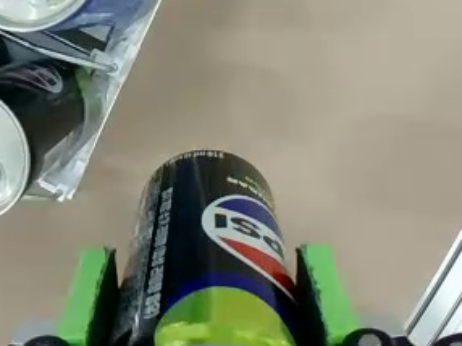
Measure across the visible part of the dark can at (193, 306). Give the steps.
True size ≈ 4.1 cm
Opposite edges: (118, 306), (294, 306)
Size in pixels = 294 - 118 = 176 px
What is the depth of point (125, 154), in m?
0.327
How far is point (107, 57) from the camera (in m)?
0.311
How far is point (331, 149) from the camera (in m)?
0.323
